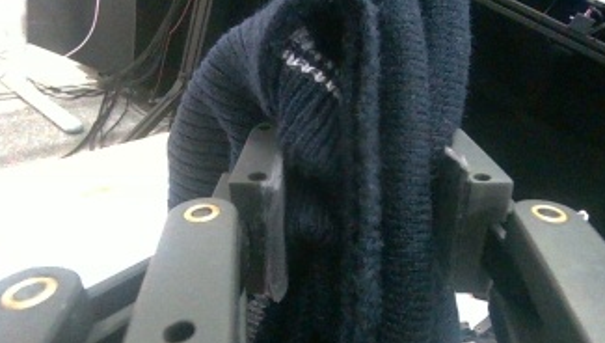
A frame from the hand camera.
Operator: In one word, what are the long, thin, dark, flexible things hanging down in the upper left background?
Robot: Cables
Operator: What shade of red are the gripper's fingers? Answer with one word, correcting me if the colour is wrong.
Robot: Grey
Operator: How much distance separates the camera from point (403,263)? (in inches)
Robot: 3.5 in.
Operator: What's the depth of the knit located at (369,153) in this frame? (in inches)
Robot: 3.5 in.
Operator: Checking: how far is point (382,129) from my camera right now? (in inches)
Robot: 3.5 in.
Operator: Tell me if point (161,86) is farther away than point (282,327). Return a boolean.
Robot: True
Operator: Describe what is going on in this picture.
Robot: A grey two-fingered gripper is positioned around a bunched-up dark navy ribbed knit item with some whitish marks on it. A bright white surface lies behind it on the left, with dark cables and a grey floor further back. The right side of the background is mostly dark.
